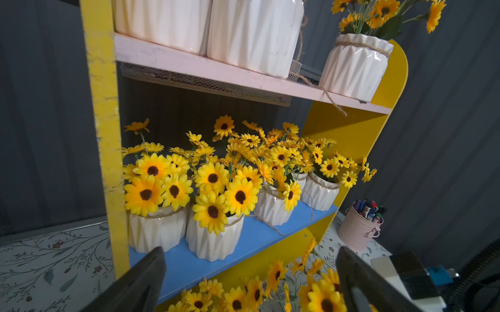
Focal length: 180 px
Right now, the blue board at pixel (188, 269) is 21 cm from the gripper tips.
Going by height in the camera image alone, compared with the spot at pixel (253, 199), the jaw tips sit lower.
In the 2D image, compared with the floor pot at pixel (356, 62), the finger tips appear lower.
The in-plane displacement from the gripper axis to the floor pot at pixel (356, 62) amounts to 16 cm to the right and 9 cm up.
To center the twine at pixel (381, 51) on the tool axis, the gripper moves 19 cm to the right and 10 cm up.
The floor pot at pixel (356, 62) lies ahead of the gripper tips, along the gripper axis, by 23 cm.
